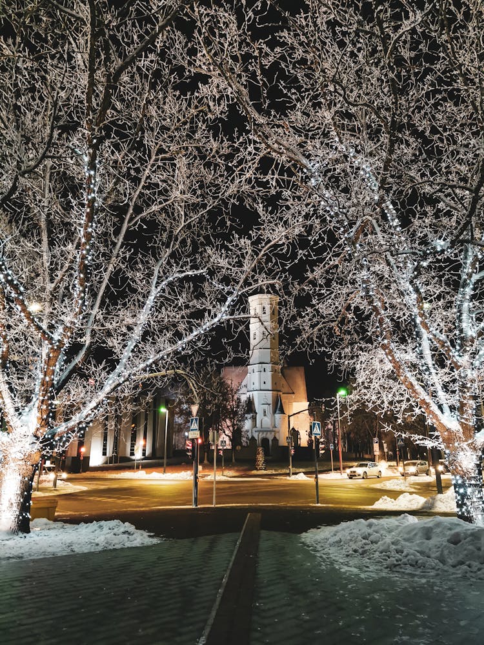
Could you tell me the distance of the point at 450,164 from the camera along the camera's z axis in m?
10.3

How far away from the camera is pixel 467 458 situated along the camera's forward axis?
1014cm

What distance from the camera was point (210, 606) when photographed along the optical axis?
18.1ft

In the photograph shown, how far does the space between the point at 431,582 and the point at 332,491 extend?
21.1m

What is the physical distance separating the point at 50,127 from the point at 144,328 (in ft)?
17.1

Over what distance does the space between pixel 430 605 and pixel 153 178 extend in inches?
409

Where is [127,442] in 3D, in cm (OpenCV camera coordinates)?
(-1680, 1765, 6975)

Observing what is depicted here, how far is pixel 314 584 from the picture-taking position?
6.46 metres

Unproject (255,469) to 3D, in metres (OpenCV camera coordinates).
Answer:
(1.66, 17.61, 56.78)

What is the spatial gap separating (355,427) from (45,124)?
68.6 metres

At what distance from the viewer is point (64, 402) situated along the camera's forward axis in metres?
11.6

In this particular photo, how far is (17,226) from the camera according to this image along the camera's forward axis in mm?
12727

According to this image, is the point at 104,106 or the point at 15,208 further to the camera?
the point at 15,208

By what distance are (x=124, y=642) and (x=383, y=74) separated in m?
11.0

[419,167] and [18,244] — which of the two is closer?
[419,167]

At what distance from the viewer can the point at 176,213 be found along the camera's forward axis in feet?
42.1

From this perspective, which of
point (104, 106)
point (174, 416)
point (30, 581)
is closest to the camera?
point (30, 581)

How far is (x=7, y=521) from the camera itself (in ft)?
32.8

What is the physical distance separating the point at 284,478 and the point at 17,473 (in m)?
34.0

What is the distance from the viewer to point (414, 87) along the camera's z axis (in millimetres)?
10102

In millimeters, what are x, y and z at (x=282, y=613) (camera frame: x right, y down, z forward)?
(458, 3247, 5312)

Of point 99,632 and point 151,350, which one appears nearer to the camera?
point 99,632

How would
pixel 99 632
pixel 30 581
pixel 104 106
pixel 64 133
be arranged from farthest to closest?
pixel 64 133 → pixel 104 106 → pixel 30 581 → pixel 99 632
